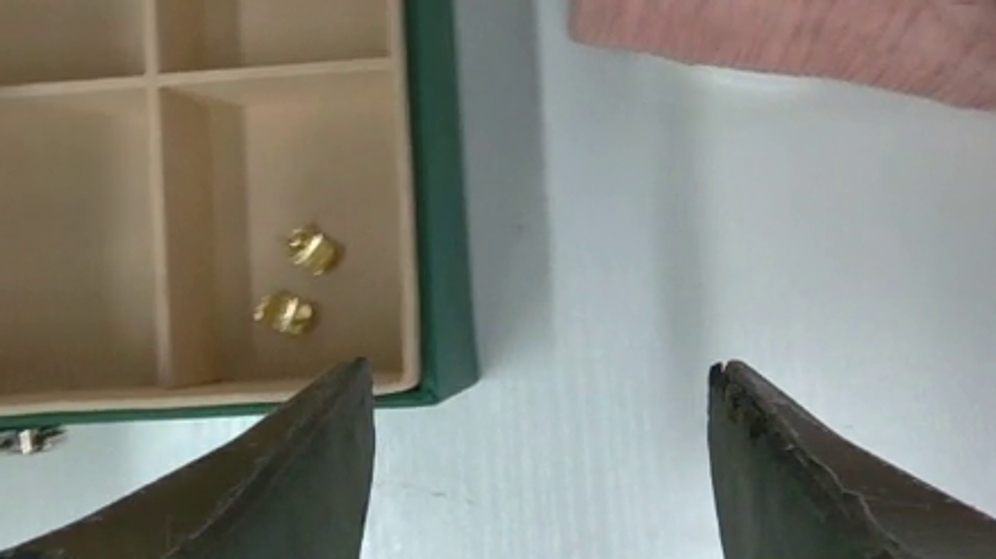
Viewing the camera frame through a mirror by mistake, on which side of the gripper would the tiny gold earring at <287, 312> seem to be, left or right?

right

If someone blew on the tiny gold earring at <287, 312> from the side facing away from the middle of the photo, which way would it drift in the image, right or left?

right

